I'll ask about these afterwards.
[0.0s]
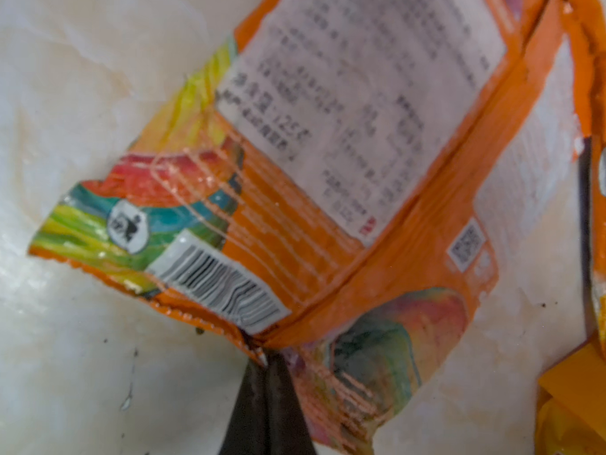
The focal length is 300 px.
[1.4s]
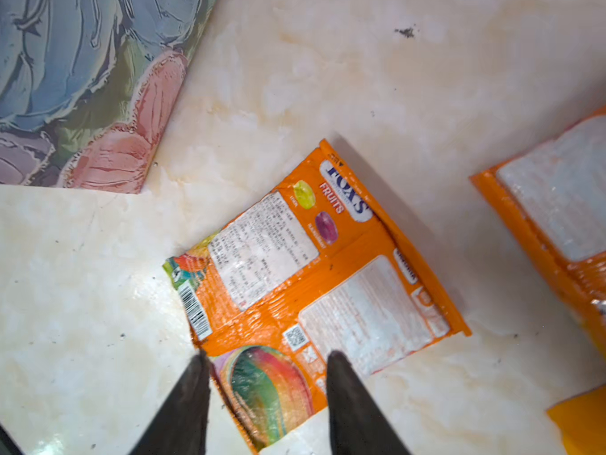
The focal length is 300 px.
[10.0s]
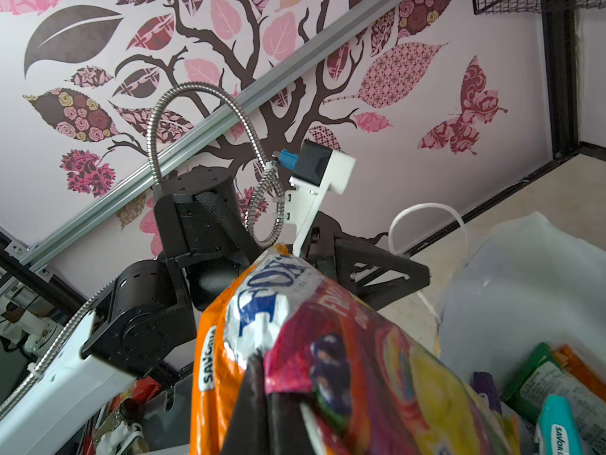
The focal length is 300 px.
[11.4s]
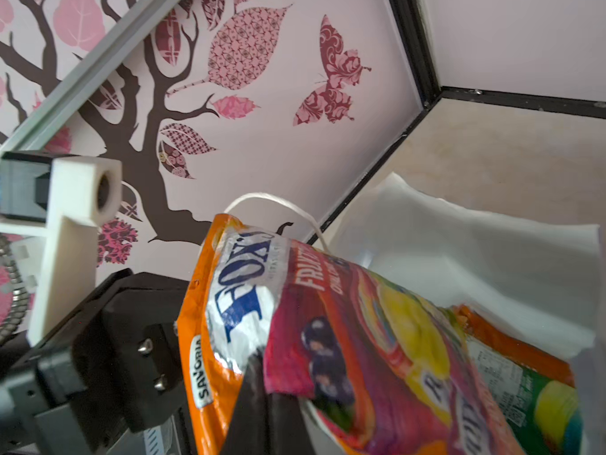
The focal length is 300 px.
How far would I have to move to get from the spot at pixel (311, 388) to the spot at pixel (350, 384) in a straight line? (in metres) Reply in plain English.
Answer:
The spot at pixel (311, 388) and the spot at pixel (350, 384) sit about 0.015 m from each other.
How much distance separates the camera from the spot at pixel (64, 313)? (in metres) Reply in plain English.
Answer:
The camera sees the spot at pixel (64, 313) at a depth of 0.146 m.
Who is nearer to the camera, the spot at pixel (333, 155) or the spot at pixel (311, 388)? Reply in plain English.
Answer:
From the camera's viewpoint, the closer of the spot at pixel (333, 155) and the spot at pixel (311, 388) is the spot at pixel (311, 388).
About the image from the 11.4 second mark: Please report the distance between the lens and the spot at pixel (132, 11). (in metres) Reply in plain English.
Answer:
The spot at pixel (132, 11) is at a depth of 0.318 m.
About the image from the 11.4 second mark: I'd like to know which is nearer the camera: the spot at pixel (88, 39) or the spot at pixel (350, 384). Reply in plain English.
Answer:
Of the spot at pixel (88, 39) and the spot at pixel (350, 384), the camera is closer to the spot at pixel (350, 384).
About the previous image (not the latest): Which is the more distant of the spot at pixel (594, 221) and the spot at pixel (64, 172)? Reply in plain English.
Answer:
For the spot at pixel (594, 221) versus the spot at pixel (64, 172), the deeper object is the spot at pixel (594, 221).
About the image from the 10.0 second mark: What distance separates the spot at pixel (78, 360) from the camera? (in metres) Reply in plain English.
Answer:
The range from the camera to the spot at pixel (78, 360) is 0.229 m.
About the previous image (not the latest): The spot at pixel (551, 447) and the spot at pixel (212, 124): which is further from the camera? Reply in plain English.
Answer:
Between the spot at pixel (551, 447) and the spot at pixel (212, 124), the one lying at greater depth is the spot at pixel (212, 124).
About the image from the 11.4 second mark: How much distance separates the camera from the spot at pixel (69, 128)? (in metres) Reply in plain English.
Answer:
The spot at pixel (69, 128) appears at a camera distance of 0.351 m.
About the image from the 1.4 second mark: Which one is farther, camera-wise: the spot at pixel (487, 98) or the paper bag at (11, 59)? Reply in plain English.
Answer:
Between the spot at pixel (487, 98) and the paper bag at (11, 59), the greater distance from the camera belongs to the spot at pixel (487, 98).
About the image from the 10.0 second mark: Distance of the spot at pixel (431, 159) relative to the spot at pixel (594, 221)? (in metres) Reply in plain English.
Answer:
The direct distance between the spot at pixel (594, 221) and the spot at pixel (431, 159) works out to 0.262 m.
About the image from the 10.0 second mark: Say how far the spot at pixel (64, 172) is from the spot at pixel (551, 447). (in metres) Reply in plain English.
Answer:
As the crow flies, the spot at pixel (64, 172) to the spot at pixel (551, 447) is 0.663 m.
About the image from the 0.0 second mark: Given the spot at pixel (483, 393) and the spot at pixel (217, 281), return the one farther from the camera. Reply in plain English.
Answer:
Between the spot at pixel (483, 393) and the spot at pixel (217, 281), the more distant from the lens is the spot at pixel (483, 393).
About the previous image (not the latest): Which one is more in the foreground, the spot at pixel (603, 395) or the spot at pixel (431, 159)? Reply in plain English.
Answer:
Weighing the spot at pixel (603, 395) against the spot at pixel (431, 159) for camera distance, the nearer is the spot at pixel (603, 395).
